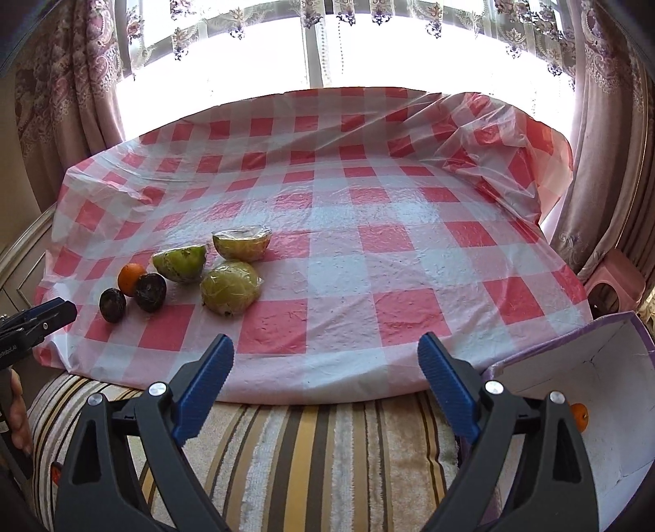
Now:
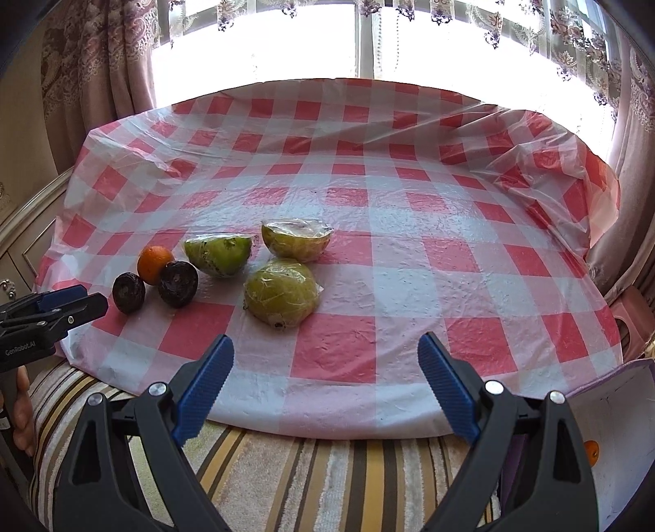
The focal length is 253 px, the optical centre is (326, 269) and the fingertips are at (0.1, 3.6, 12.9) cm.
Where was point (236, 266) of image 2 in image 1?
[194, 271]
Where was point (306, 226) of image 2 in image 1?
[248, 231]
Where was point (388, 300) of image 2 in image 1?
[320, 283]
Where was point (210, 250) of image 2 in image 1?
[171, 259]
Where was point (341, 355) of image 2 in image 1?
[276, 333]
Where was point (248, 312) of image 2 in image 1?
[205, 307]
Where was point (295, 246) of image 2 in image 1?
[237, 248]
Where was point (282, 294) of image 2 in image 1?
[226, 287]
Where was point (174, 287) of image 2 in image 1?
[147, 295]
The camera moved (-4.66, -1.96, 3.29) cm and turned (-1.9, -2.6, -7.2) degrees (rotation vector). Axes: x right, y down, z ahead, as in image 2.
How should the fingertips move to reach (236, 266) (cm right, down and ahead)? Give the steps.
In image 1: (194, 271)
Lens distortion: too large to triangulate
Depth ≈ 20.6 cm
Right of the camera ≈ -7.7 cm
Down from the camera ≈ -0.3 cm
Offset = (right, down, depth) − fingertips = (-7.7, -0.3, 20.6) − (0.1, 3.6, 12.9) = (-7.8, -3.9, 7.7) cm
Between the fingers? no
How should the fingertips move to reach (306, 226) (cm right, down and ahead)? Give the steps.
In image 1: (248, 231)
Lens distortion: too large to triangulate
Depth ≈ 22.7 cm
Right of the camera = (x − centre x) × depth ÷ focal length = (306 − 326) × 22.7 ÷ 253 = -1.8 cm
Down from the camera = (y − centre y) × depth ÷ focal length = (226 − 269) × 22.7 ÷ 253 = -3.9 cm
Offset = (right, down, depth) − fingertips = (-1.8, -3.9, 22.7) − (0.1, 3.6, 12.9) = (-1.9, -7.5, 9.8) cm
Between the fingers? no
